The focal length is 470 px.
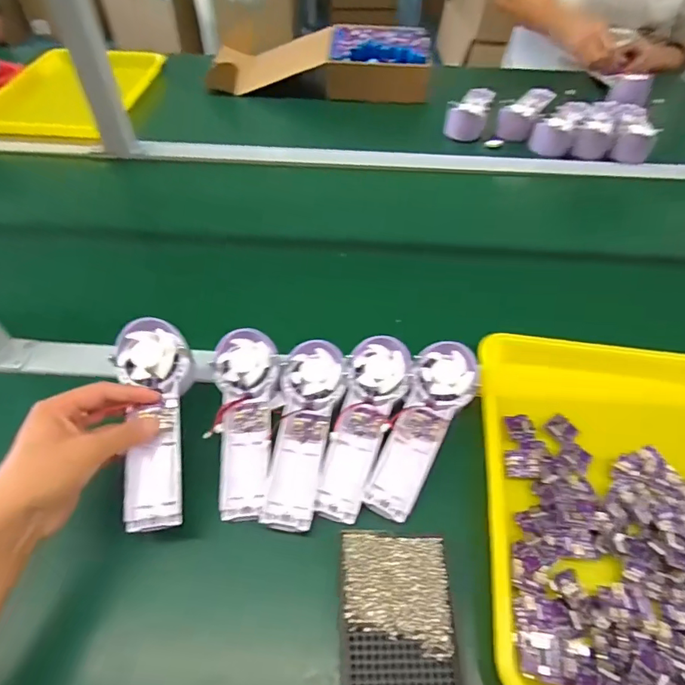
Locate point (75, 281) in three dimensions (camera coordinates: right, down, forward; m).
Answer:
(-0.432, -0.099, 0.758)

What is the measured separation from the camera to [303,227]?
110.2 cm

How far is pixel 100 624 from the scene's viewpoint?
0.409 metres

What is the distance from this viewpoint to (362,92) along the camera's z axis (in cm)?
94.0

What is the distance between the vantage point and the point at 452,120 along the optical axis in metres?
0.825

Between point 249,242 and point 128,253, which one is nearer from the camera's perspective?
point 128,253

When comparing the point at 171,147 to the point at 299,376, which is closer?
the point at 299,376

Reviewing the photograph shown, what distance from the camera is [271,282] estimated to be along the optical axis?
3.461ft

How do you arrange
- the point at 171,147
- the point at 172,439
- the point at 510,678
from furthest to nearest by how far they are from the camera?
the point at 171,147
the point at 172,439
the point at 510,678

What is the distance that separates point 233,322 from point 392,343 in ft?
2.024

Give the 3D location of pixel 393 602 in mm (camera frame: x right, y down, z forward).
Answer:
(39, 201, 365)

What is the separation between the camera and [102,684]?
1.306 feet

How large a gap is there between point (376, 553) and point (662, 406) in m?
0.367

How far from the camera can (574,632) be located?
360 millimetres

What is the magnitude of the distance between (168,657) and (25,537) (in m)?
0.193

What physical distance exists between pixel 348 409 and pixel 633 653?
11.19 inches

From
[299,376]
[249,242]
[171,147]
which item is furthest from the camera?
[249,242]

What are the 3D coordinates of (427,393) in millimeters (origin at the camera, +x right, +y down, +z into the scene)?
(84, 50, 468)

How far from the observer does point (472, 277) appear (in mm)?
1468

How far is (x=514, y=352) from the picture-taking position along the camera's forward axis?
0.525 meters

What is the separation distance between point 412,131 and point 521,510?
2.940 feet

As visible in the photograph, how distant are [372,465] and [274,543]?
0.458 feet
